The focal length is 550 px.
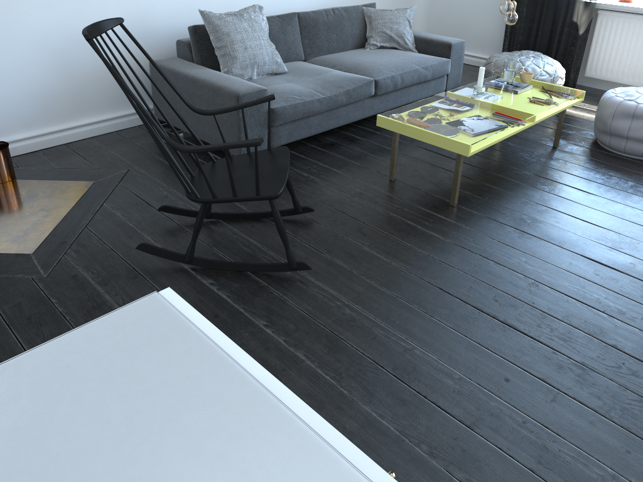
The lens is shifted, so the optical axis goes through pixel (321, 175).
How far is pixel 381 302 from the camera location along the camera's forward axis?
7.33 feet

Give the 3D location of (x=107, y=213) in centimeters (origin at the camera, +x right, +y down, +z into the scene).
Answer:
(-110, 20, 284)

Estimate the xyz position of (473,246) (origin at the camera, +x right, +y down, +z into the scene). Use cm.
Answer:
(72, 34, 263)

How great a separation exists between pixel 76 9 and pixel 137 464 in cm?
783

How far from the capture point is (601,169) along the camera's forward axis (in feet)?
11.4

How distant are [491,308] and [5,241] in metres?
2.20

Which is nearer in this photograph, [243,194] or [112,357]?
[243,194]

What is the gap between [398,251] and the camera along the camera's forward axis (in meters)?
2.58

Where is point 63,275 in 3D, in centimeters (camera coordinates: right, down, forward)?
(-110, 43, 235)

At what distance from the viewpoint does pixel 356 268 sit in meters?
2.45

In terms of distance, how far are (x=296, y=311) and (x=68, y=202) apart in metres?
1.51

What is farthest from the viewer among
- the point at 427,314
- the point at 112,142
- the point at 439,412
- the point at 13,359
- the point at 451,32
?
the point at 13,359

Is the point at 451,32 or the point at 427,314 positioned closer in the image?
the point at 427,314

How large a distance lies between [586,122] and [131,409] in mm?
8357

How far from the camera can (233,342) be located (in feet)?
3.19

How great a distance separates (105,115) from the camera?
12.6 ft

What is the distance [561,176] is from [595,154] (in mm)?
508

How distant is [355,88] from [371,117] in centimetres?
54

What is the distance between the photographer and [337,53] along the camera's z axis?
457 centimetres

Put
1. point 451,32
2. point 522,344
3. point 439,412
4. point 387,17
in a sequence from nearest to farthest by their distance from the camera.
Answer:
point 439,412 → point 522,344 → point 387,17 → point 451,32

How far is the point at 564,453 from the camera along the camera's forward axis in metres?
1.62

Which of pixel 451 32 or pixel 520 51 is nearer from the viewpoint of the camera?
pixel 520 51

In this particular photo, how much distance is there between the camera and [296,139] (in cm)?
357
